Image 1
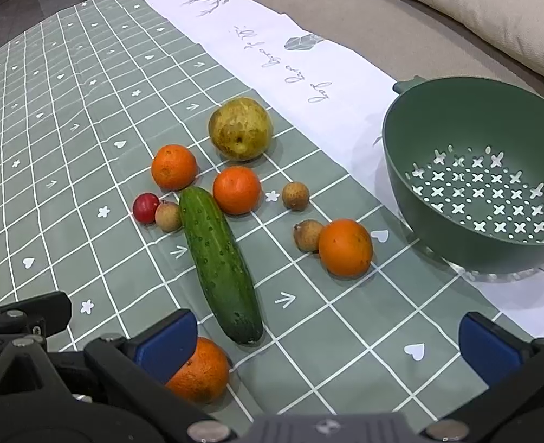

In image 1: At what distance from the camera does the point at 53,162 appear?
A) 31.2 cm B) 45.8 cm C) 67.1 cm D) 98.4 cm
B)
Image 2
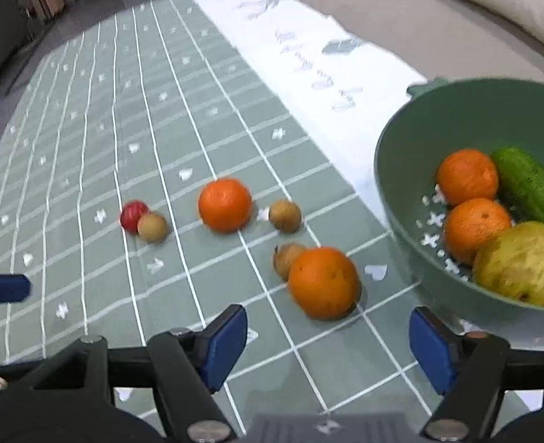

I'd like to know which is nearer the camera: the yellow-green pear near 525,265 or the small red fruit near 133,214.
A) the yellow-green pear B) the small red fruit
A)
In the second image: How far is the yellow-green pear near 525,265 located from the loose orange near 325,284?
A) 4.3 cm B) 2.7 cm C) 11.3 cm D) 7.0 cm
C)
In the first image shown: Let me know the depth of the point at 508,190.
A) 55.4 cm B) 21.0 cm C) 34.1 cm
C)
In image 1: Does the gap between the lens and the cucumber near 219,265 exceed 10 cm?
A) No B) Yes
B)
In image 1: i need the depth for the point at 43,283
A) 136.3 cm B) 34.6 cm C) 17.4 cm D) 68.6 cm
B)
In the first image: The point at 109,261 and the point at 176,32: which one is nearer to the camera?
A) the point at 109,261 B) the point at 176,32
A)
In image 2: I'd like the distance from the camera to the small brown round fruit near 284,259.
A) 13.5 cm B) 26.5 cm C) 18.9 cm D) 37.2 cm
B)
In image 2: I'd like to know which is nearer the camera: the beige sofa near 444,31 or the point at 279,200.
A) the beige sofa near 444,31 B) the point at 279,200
B)
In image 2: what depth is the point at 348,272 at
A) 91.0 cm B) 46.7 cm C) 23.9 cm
C)
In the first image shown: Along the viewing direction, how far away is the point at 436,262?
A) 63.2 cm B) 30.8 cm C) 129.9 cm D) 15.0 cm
B)
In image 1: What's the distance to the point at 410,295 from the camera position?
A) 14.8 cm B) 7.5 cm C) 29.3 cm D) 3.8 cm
C)
